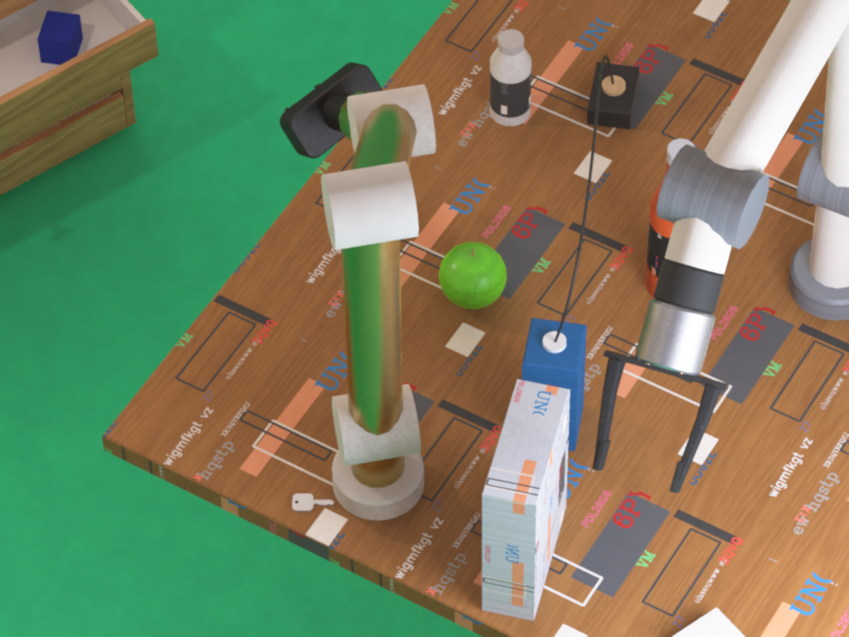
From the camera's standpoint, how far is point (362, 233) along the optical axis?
10.811ft

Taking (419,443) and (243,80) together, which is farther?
(243,80)

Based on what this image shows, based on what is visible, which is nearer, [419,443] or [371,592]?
[419,443]

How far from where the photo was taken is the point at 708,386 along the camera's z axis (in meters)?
3.341

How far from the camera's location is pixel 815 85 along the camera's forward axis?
13.340 feet

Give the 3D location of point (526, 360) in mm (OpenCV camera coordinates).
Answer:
(107, 44, 3634)

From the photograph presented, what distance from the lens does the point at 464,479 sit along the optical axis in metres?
3.718

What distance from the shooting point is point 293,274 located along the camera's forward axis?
389.8 centimetres

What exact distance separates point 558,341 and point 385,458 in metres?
0.221

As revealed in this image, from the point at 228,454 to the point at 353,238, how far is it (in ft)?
1.708

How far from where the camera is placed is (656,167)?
3.989 m

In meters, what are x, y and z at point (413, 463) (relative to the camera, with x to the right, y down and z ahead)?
(-0.012, 0.155, 3.689)

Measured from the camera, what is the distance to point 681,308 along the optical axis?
332.9 cm

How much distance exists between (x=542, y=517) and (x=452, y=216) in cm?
55.3

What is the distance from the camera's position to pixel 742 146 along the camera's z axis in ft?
10.923

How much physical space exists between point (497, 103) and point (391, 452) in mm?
573

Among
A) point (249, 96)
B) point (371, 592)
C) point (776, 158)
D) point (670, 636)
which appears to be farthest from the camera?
point (249, 96)
